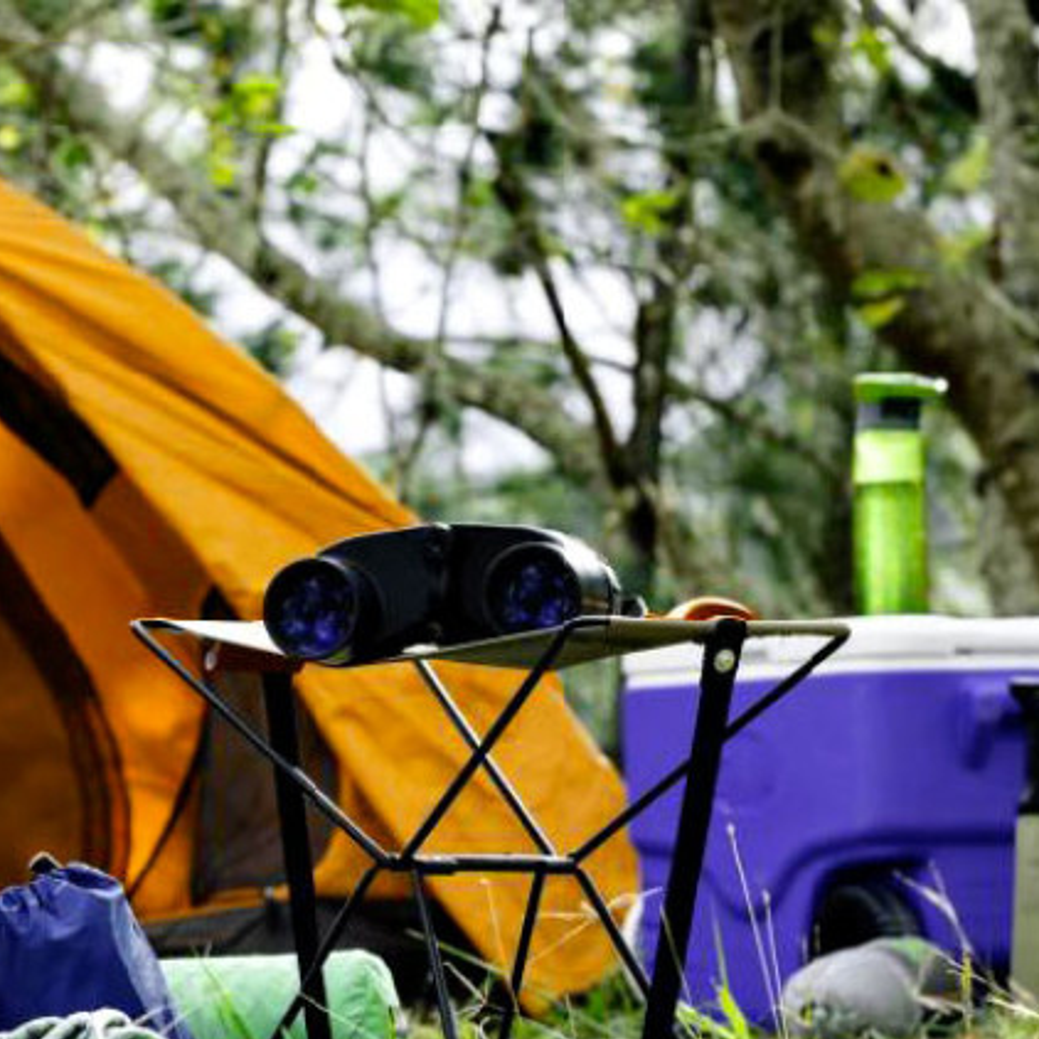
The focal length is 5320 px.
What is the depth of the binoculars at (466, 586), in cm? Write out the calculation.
Endpoints: (262, 620), (601, 555)
True size: about 25.4 cm
Size in pixels = sqrt((601 - 262)^2 + (620 - 555)^2) = 345 px
Distance from the camera = focal length * true size / size in pixels = 5320 * 25.4 / 345 = 391.7 cm
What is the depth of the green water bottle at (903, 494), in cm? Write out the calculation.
Endpoints: (898, 373), (898, 614)
True size: about 30.8 cm
Size in pixels = 614 - 373 = 241 px
Distance from the camera = focal length * true size / size in pixels = 5320 * 30.8 / 241 = 679.9 cm
